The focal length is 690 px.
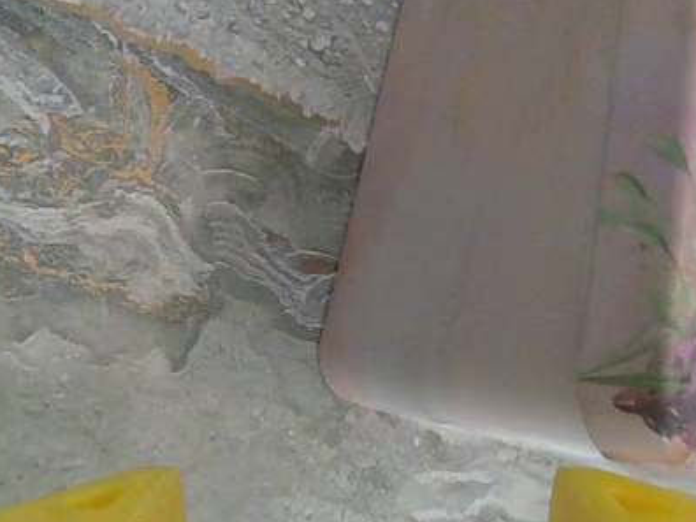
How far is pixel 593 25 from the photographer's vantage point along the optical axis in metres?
0.13

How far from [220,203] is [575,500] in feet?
0.32

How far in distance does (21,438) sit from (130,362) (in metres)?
0.02

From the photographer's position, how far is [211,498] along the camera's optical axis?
14.8cm

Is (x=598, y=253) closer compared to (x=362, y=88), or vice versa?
(x=598, y=253)

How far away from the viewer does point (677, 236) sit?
0.10 m

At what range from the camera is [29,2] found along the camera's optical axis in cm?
12.9

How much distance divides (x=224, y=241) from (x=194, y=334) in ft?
0.07

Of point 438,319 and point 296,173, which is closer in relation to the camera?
point 438,319

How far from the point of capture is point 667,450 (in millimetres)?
100

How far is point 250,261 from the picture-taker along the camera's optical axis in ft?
0.52

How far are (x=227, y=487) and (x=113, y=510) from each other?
76mm

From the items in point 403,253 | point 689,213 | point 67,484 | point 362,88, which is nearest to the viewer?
point 689,213

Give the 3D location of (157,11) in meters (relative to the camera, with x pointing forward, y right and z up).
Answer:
(0.146, -0.041, 0.053)

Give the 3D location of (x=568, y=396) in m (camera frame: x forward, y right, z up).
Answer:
(0.108, 0.035, -0.021)

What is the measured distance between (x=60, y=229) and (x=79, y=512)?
0.07 metres

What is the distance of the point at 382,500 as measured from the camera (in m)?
0.18

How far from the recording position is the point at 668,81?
11.4 cm

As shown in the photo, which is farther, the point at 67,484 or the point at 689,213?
the point at 67,484

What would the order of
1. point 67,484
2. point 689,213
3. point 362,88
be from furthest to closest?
1. point 362,88
2. point 67,484
3. point 689,213

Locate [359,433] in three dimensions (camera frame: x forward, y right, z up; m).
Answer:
(0.174, 0.003, -0.043)

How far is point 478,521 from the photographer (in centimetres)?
20.0

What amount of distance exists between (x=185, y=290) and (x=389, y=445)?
0.07m
